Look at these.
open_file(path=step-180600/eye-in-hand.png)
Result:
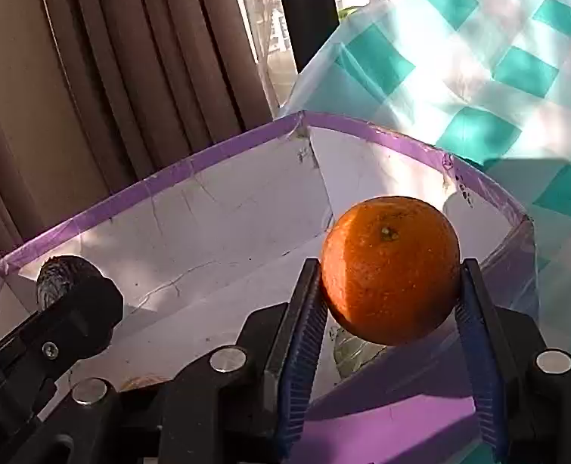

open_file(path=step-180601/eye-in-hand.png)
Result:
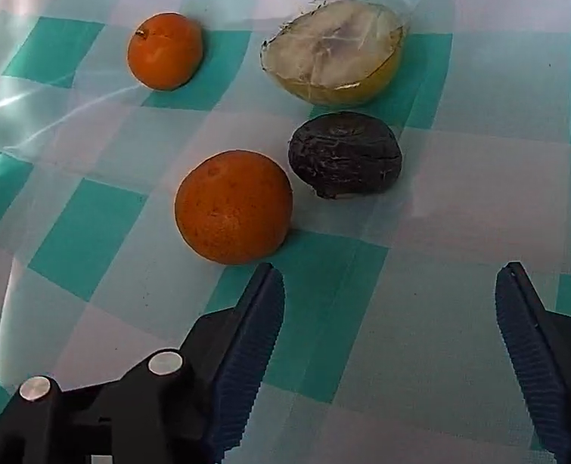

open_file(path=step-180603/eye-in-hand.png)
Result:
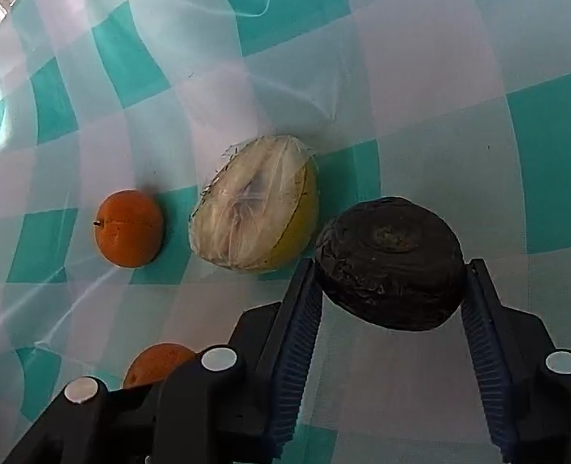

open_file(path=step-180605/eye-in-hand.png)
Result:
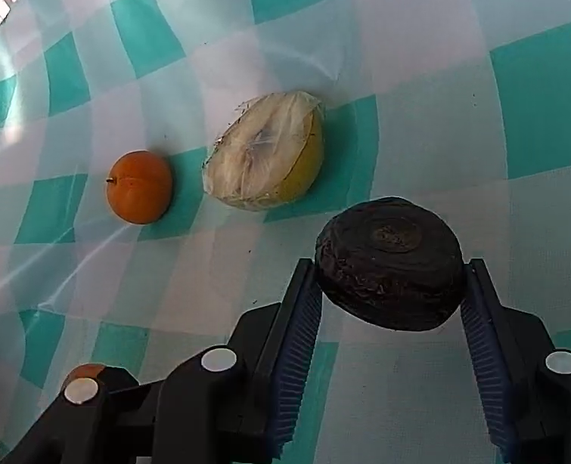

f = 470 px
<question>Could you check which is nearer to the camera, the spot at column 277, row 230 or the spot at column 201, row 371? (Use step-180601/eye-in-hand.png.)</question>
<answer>spot at column 201, row 371</answer>
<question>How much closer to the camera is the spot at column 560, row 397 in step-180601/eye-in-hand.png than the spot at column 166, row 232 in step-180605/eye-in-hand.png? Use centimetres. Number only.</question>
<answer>20.8</answer>
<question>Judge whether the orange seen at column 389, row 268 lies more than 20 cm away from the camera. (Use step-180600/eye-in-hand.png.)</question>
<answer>no</answer>
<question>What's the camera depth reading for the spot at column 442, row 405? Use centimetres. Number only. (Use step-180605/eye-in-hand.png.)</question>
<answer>12.2</answer>
